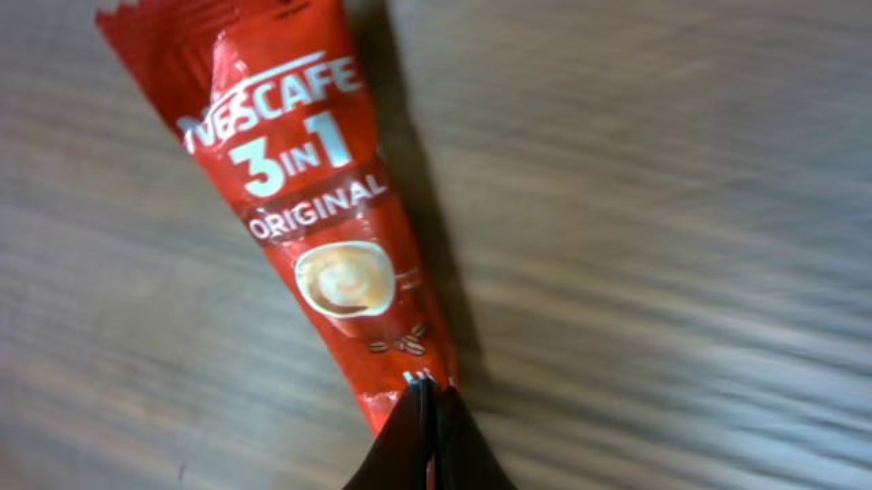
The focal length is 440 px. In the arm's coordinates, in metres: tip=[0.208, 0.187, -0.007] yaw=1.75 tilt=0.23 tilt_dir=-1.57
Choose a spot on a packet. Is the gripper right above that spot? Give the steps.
Packet: pixel (243, 67)
Going straight down, the gripper lands at: (439, 380)
Offset right in the picture ≈ -0.029 m
Offset up in the picture ≈ 0.067 m
Picture right, in the arm's axes = (cos(yaw), sin(yaw)) = (cos(1.75), sin(1.75)) = (-0.178, 0.984)
Picture up, in the arm's axes = (-sin(yaw), cos(yaw)) = (-0.984, -0.178)
Move = offset right · picture right + offset up · picture up = -0.029 · (-0.178, 0.984) + 0.067 · (-0.984, -0.178) = (-0.061, -0.040) m
Target = tip + move = (0.208, 0.187) + (-0.061, -0.040) = (0.147, 0.147) m
Length of the move = √((-0.061)² + (-0.040)²) = 0.073 m
Lined up (within 0.02 m)? 0.073 ≥ 0.02, so no
